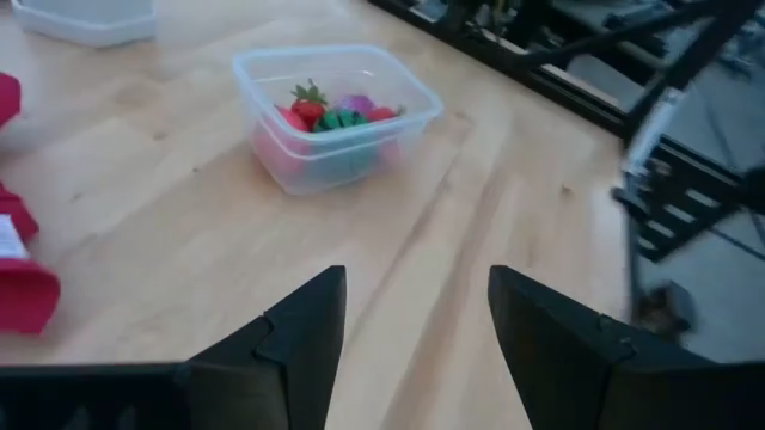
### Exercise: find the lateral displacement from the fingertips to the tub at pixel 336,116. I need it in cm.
Roughly 5.7 centimetres left.

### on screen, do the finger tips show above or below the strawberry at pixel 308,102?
In the photo, the finger tips are below the strawberry at pixel 308,102.

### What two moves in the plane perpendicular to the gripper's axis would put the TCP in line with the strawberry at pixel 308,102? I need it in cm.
It's 8.4 centimetres left and 3.4 centimetres up in the gripper's frame.

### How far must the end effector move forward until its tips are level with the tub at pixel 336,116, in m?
Looks like 0.275 metres.

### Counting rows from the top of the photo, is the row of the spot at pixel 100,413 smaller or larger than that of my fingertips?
The row number is larger for the spot at pixel 100,413.

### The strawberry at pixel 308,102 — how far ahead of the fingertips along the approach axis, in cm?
28.7 centimetres more.

